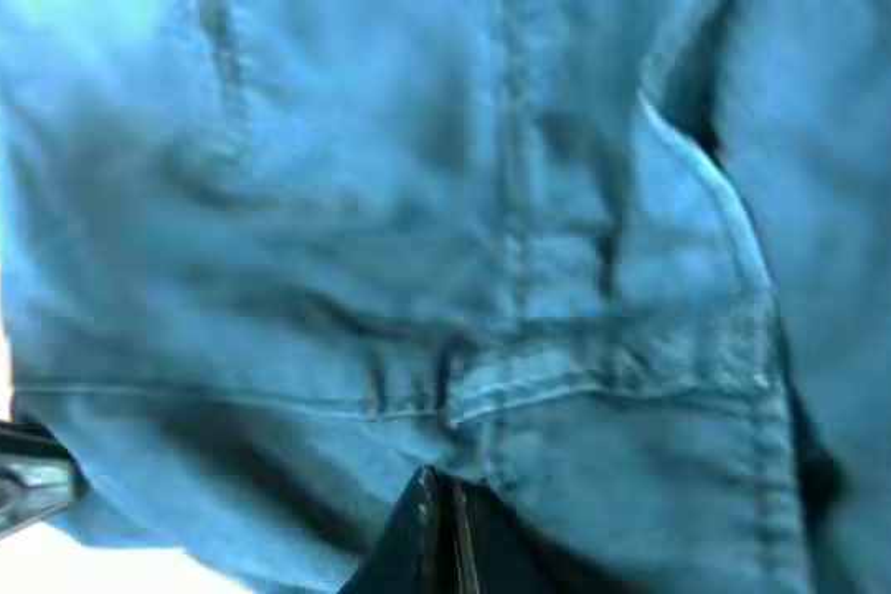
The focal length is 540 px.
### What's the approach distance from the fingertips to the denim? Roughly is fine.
Roughly 0.03 m.

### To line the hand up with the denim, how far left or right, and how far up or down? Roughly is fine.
It needs 0.02 m to the right and 0.03 m up.

